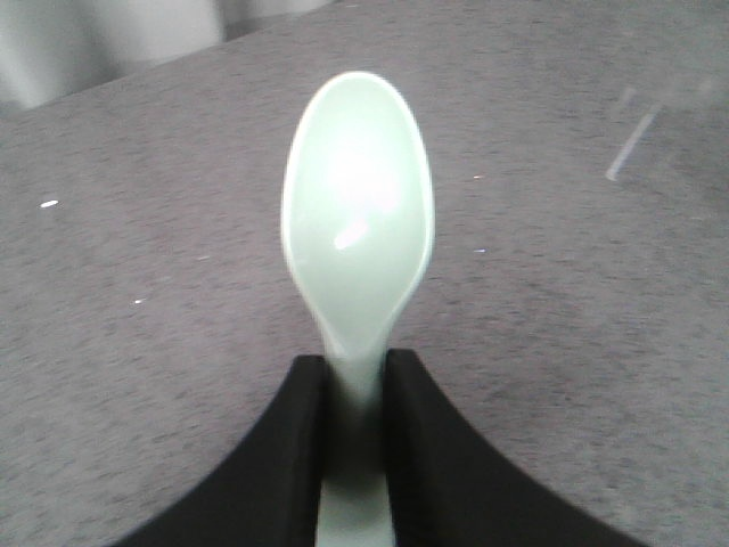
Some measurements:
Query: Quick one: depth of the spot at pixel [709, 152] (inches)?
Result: Around 17.9 inches
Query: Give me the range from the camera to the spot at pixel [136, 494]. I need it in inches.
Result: Around 13.3 inches
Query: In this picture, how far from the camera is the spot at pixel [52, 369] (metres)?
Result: Around 0.377 metres
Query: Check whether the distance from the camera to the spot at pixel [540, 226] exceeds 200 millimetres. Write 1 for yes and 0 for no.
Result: 1
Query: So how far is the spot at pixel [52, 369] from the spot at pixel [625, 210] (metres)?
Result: Around 0.418 metres
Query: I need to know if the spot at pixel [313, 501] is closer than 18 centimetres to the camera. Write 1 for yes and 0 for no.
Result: 1
